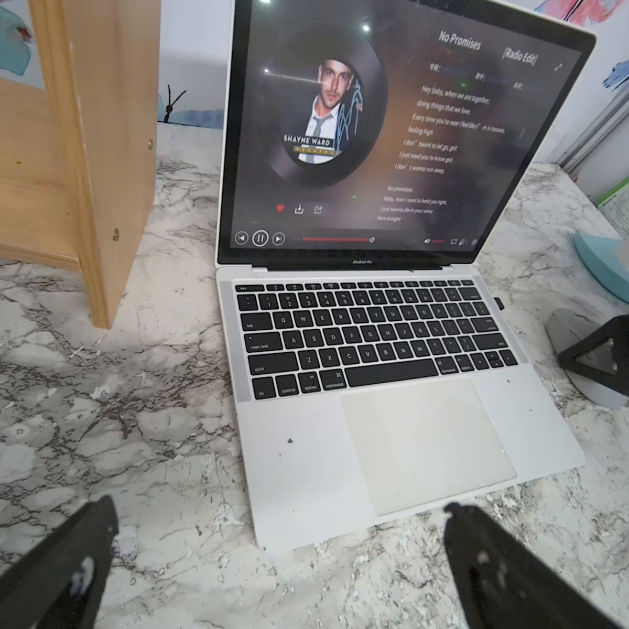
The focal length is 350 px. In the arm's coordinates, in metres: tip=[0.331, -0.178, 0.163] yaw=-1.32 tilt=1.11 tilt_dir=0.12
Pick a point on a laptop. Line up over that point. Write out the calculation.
Laptop: pixel (394, 103)
Spot straight below the gripper: (213, 558)
Error right in the image ≈ 0.091 m
Error up in the image ≈ 0.268 m
Image right, in the arm's axes = (cos(yaw), sin(yaw)) = (cos(-1.32), sin(-1.32)) = (0.248, -0.969)
Image up, in the arm's axes = (-sin(yaw), cos(yaw)) = (0.969, 0.248)
Move = error right × image right + error up × image up = 0.091 × (0.248, -0.969) + 0.268 × (0.969, 0.248) = (0.282, -0.022) m
New position = tip + move = (0.331, -0.178) + (0.282, -0.022) = (0.613, -0.200) m
Distance to move = √(0.282² + (-0.022)²) = 0.283 m
Lined up to begin with (within 0.02 m)? 0.283 ≥ 0.02, so no
